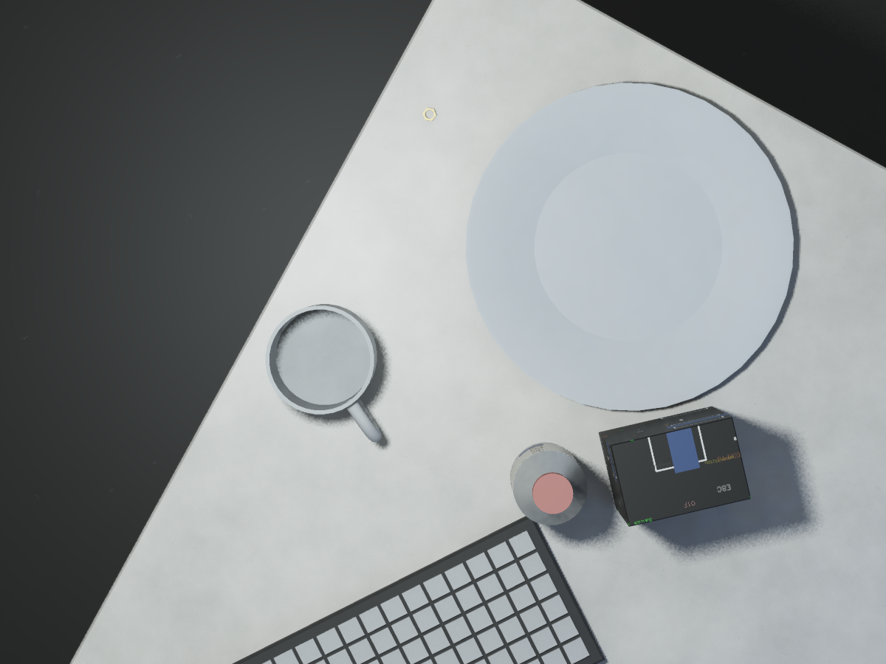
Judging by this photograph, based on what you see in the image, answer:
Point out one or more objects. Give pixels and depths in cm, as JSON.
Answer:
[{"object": "mug", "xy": [324, 363], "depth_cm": 218.2}, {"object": "box", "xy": [674, 465], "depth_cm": 202.9}]

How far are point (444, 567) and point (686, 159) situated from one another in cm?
37.7

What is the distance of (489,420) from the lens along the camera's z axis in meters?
2.187

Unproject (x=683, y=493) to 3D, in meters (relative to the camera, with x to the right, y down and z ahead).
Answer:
(0.178, 0.120, 2.029)

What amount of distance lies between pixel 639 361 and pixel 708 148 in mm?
177

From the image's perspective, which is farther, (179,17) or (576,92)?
(179,17)

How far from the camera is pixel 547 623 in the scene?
7.141 ft

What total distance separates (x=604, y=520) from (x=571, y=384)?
0.114 meters

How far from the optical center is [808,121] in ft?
9.313

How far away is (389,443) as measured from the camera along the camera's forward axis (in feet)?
7.176

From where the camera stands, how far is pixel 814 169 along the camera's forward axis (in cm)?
218.2

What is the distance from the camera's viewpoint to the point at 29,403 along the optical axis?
2846 mm

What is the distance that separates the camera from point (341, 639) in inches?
85.71

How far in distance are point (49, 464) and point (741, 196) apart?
3.173ft

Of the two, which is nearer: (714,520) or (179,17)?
(714,520)

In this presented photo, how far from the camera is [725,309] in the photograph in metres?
2.175

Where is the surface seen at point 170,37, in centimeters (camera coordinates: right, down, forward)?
(-28.2, -30.5, 283.7)
